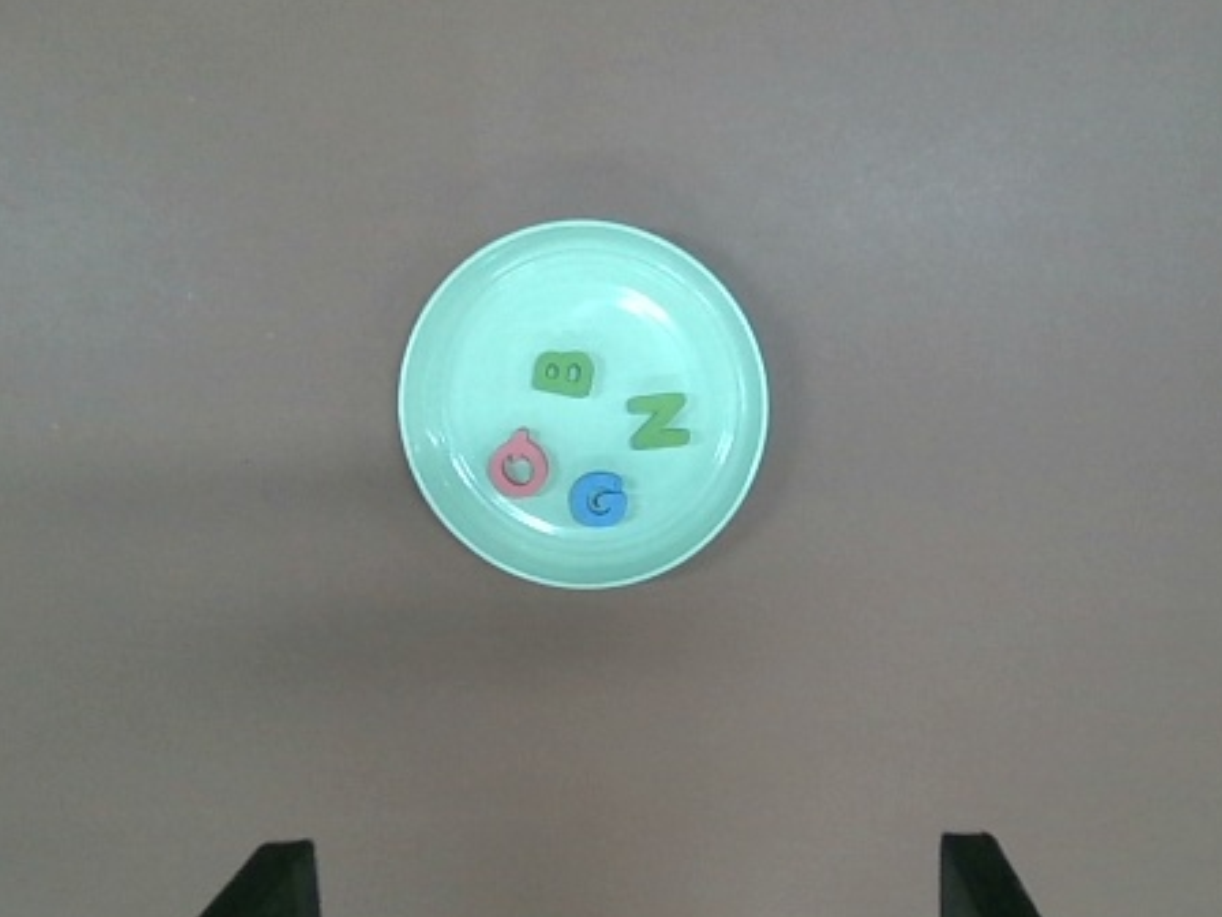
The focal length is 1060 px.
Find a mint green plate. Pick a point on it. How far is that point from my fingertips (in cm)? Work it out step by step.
Where the fingertips would meet: at (629, 855), depth: about 16.4 cm
Mint green plate: at (579, 399), depth: about 58.9 cm
Forward = object depth - fingertip depth = 58.9 - 16.4 = 42.5 cm
Right of the fingertips: about -5.6 cm
Down from the fingertips: about -9.9 cm
Total distance = sqrt(forward^2 + right^2 + down^2) = sqrt(42.5^2 + (-5.6)^2 + (-9.9)^2) = 44.0 cm
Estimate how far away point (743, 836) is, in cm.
62.9
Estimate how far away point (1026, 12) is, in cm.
55.5
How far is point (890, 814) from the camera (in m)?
0.625
